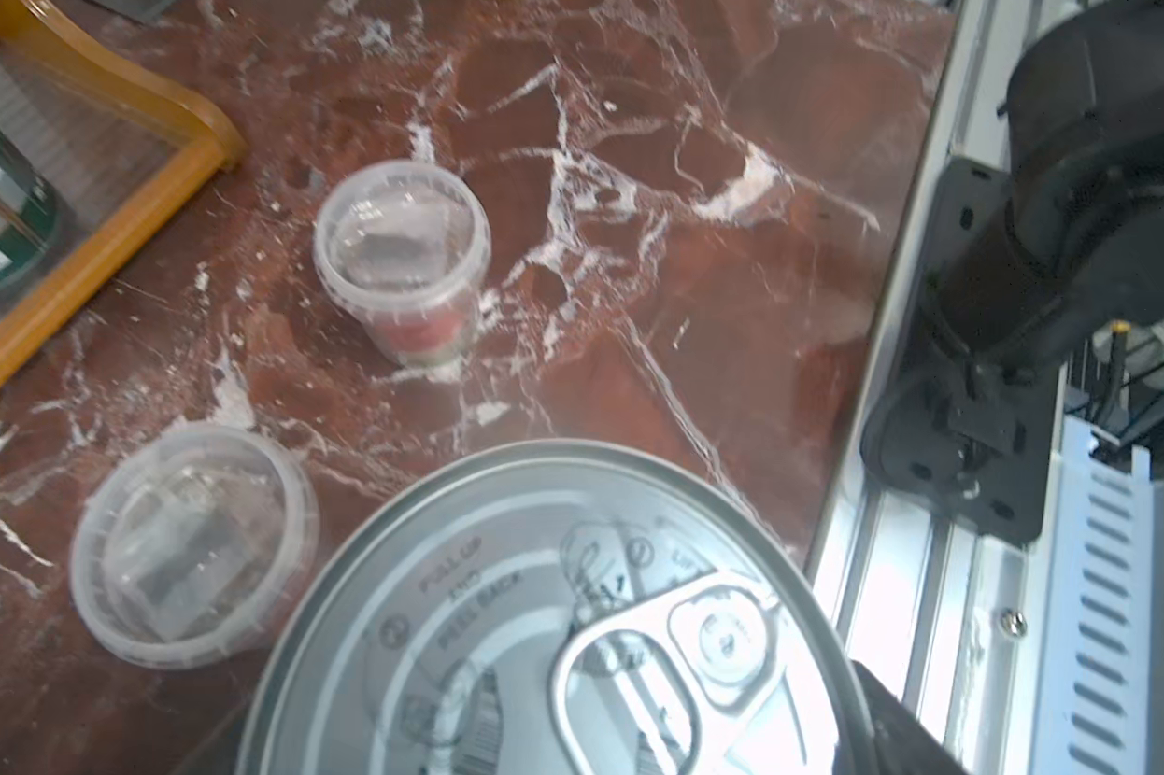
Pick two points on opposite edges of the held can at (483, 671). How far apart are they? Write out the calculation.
True span ≈ 7.4 cm
Edge pixels: (263, 671), (858, 671)
Span in the image = 858 − 263 = 595 px
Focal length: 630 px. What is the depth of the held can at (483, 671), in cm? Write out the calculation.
Depth = focal length × true span ÷ span in the image = 630 × 7.4 ÷ 595 = 7.8 cm
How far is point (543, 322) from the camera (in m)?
0.311
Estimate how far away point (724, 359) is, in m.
0.307
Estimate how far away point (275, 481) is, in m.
0.207
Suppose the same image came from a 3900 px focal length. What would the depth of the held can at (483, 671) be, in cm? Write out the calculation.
Depth = focal length × true span ÷ span in the image = 3900 × 7.4 ÷ 595 = 48.5 cm
